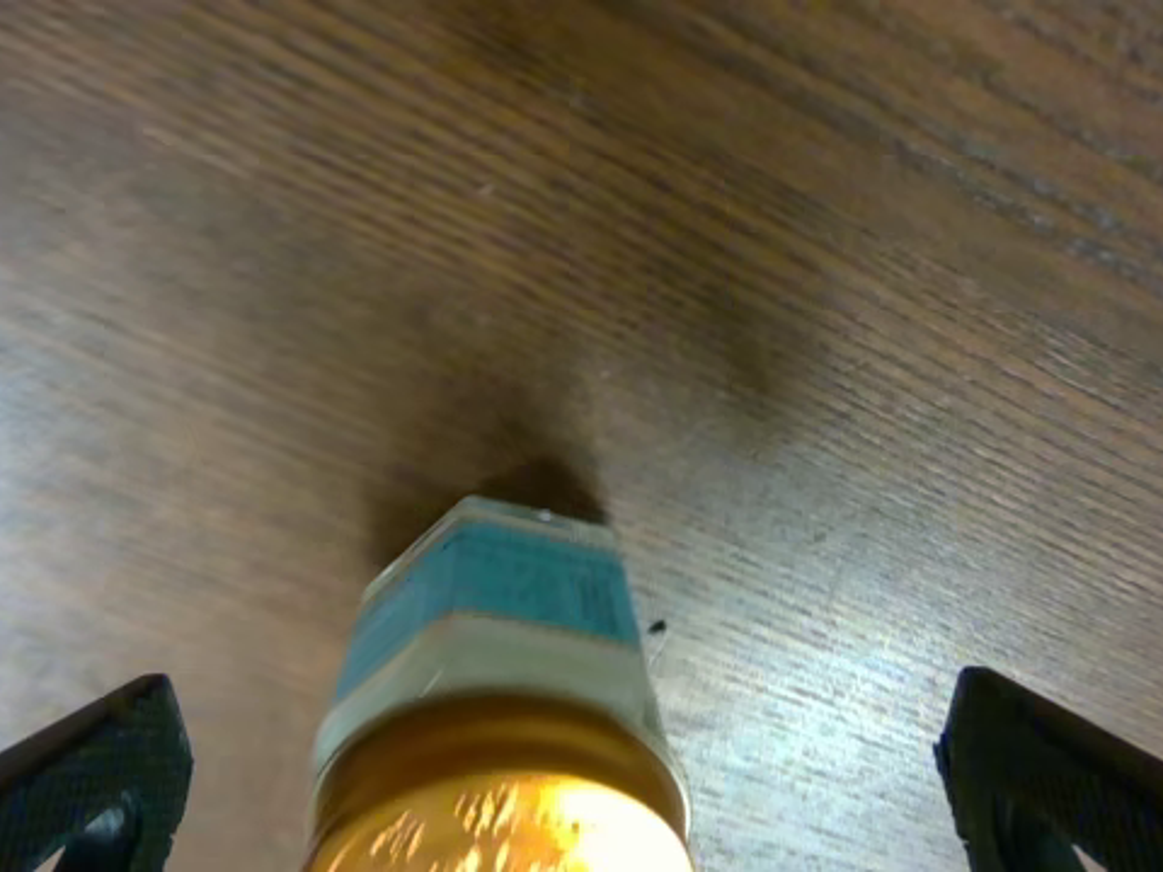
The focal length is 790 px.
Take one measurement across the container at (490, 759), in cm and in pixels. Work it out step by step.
True span ~ 3.6 cm
Edge pixels: (340, 684), (648, 684)
Span in the image = 648 - 340 = 308 px
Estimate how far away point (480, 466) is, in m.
0.114
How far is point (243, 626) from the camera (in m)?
0.122
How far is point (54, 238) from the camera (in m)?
0.099
